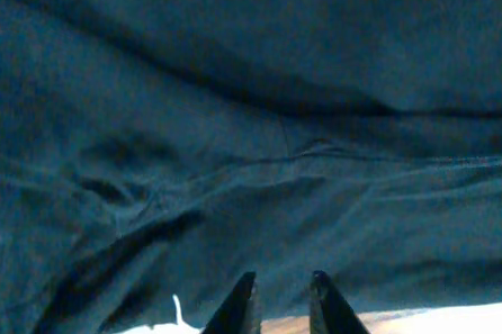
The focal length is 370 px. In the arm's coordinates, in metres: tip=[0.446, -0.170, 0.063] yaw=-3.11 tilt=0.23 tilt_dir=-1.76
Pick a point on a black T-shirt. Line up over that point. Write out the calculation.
Black T-shirt: at (213, 119)
Where the gripper would land: (278, 206)
Gap right in the picture ≈ -0.025 m
Gap up in the picture ≈ 0.039 m
Picture right, in the arm's axes = (cos(yaw), sin(yaw)) = (cos(-3.11), sin(-3.11)) = (-1.000, -0.032)
Picture up, in the arm's axes = (-sin(yaw), cos(yaw)) = (0.032, -1.000)
Move = gap right * picture right + gap up * picture up = -0.025 * (-1.000, -0.032) + 0.039 * (0.032, -1.000) = (0.026, -0.038) m
Goal = tip + move = (0.446, -0.170) + (0.026, -0.038) = (0.472, -0.208) m
Distance to move = sqrt(0.026^2 + (-0.038)^2) = 0.046 m
Lined up before the move (within 0.02 m)? 0.046 >= 0.02, so no
